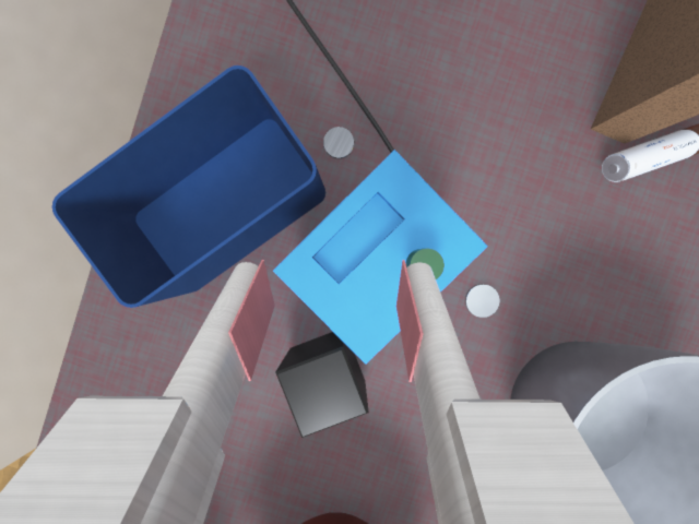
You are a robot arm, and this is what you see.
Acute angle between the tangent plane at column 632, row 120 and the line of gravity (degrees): 0 deg
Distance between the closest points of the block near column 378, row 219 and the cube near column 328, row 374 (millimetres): 8 mm
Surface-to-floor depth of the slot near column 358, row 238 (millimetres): 4 mm
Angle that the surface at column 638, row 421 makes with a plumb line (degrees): 90 deg
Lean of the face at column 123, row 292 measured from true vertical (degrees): 1 deg
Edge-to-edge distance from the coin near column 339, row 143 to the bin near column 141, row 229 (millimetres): 14 mm
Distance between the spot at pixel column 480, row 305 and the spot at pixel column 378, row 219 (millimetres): 109 mm
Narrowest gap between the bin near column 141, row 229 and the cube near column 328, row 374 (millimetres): 69 mm
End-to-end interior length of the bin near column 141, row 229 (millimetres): 117 mm
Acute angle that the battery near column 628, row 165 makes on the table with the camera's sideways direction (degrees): 20 deg
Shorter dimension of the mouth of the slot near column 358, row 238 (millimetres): 17 mm
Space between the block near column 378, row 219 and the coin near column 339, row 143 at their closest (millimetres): 29 mm
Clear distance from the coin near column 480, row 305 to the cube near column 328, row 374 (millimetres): 84 mm
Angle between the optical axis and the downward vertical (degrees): 2 deg
